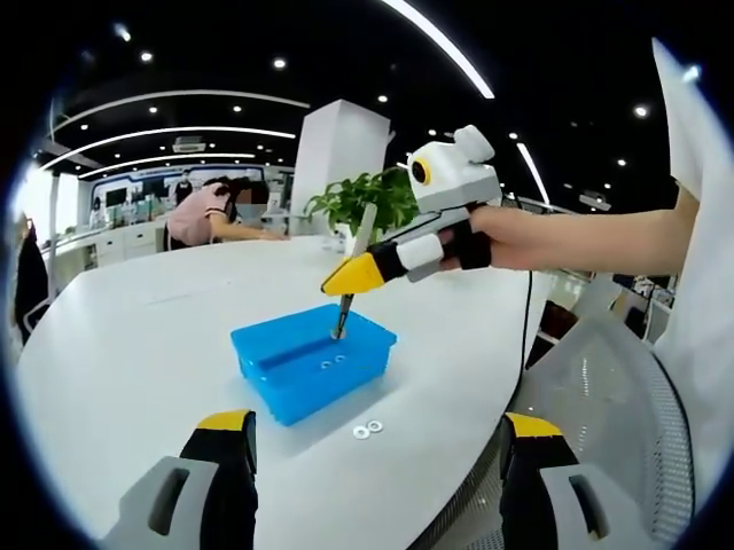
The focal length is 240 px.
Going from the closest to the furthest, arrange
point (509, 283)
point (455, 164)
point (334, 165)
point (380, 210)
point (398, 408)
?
point (455, 164)
point (398, 408)
point (380, 210)
point (509, 283)
point (334, 165)

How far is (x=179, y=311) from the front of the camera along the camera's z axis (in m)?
0.34

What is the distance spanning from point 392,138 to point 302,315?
14.171 ft

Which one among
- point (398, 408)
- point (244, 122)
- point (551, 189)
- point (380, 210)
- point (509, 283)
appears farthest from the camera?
point (551, 189)

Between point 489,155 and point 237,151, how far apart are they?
5.65m

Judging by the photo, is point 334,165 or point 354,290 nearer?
point 354,290

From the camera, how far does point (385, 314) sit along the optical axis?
0.47 m

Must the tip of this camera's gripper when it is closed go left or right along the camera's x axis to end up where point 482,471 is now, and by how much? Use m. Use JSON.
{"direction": "right", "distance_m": 0.094}

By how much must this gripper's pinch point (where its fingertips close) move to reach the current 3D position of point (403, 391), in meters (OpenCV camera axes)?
(0.024, 0.054, 0.161)

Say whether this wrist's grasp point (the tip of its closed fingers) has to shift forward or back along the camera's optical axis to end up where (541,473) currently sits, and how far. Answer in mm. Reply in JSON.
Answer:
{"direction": "back", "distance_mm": 65}

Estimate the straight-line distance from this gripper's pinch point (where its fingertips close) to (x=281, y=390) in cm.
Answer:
10.8

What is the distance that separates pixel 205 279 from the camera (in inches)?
19.87

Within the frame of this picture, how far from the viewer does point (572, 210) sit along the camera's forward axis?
378.2 cm

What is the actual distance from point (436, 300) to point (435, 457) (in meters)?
0.43

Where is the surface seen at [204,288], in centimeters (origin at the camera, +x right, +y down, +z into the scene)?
(-41.0, -2.4, 45.5)

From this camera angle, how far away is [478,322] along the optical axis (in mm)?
496

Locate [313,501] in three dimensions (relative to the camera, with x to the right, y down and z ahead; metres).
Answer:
(-0.052, 0.158, 0.134)

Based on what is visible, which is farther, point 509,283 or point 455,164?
point 509,283

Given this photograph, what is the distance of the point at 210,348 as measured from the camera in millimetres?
279

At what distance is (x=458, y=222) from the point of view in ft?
0.59

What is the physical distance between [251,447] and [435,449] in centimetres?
18.4

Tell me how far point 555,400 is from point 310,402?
0.27 metres

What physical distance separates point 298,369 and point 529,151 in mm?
4583

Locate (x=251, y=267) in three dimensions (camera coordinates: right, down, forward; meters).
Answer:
(-0.376, -0.090, 0.630)

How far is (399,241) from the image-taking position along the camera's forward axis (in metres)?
0.19

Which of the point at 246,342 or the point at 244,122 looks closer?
the point at 246,342

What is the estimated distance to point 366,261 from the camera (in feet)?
0.60
